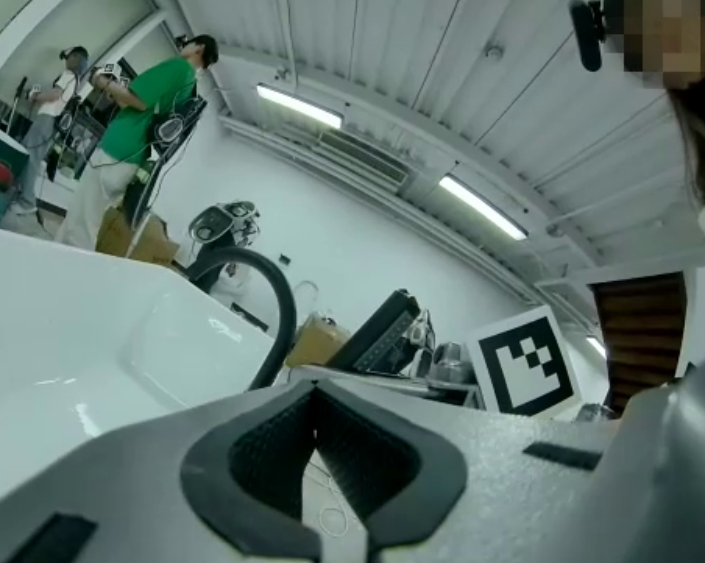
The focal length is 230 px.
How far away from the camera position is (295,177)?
3524 mm

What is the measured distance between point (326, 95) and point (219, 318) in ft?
9.22

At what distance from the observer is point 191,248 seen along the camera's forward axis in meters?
3.16

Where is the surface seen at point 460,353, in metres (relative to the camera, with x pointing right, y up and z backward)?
(0.089, -0.058, -0.186)

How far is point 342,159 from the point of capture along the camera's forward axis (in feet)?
10.17

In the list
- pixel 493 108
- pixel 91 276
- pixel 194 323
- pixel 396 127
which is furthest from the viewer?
pixel 396 127

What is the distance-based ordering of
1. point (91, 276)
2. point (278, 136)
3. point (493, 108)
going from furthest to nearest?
point (278, 136) > point (493, 108) > point (91, 276)

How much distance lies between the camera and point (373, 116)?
7.911 feet

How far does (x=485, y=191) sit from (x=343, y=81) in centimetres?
206.9

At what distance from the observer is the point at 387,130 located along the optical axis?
253.5 centimetres

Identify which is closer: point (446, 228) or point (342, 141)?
point (342, 141)

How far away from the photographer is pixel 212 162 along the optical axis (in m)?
3.35

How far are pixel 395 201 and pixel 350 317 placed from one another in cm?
177.4

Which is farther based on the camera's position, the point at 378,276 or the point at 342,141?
the point at 378,276

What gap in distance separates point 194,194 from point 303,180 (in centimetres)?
191.1

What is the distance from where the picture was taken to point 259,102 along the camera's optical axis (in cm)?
286.4

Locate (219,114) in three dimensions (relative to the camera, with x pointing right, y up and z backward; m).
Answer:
(-2.140, 2.818, -2.972)

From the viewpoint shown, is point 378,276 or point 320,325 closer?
point 320,325

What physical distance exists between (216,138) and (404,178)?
10.817ft

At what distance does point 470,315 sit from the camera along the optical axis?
3659mm

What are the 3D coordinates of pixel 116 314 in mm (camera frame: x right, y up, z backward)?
(-940, -154, -663)

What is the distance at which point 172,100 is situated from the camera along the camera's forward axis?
79.7cm

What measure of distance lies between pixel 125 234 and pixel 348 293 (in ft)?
9.45
